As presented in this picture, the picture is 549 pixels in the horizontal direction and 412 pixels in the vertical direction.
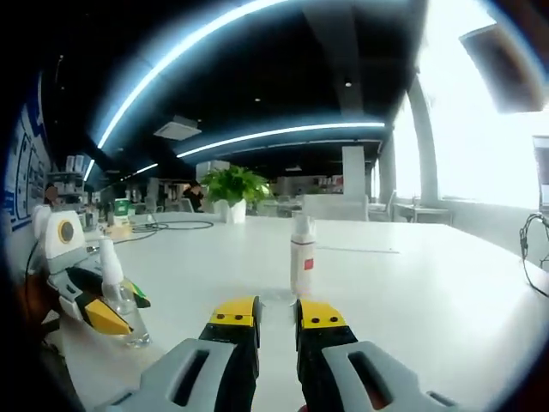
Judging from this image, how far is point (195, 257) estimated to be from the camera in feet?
1.340

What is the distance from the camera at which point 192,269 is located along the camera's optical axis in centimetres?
33.3

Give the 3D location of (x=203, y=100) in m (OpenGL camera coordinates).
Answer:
(-1.373, 1.970, -2.573)

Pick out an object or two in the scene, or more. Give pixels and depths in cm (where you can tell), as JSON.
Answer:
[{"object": "clamped bottle", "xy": [116, 297]}, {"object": "potted plant", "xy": [233, 184], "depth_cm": 88.1}, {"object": "cover", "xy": [302, 227], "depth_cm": 24.0}]

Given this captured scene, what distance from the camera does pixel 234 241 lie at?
59.0 cm

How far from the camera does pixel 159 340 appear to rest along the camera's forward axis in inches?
4.90

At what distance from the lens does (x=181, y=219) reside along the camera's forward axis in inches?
44.09

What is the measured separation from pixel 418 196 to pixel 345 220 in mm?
2038

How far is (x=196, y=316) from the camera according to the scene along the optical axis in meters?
0.185

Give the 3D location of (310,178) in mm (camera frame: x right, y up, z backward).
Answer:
(857, 976, -5228)

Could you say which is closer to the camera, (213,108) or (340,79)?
(340,79)

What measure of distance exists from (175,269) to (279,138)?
464.8cm

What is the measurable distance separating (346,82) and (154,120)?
12.118 feet

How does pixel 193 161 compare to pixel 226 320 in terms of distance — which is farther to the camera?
pixel 193 161

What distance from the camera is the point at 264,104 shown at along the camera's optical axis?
114.09 inches

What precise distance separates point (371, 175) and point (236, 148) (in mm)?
4135

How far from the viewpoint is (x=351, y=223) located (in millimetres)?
946

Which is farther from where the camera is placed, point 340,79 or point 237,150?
point 237,150
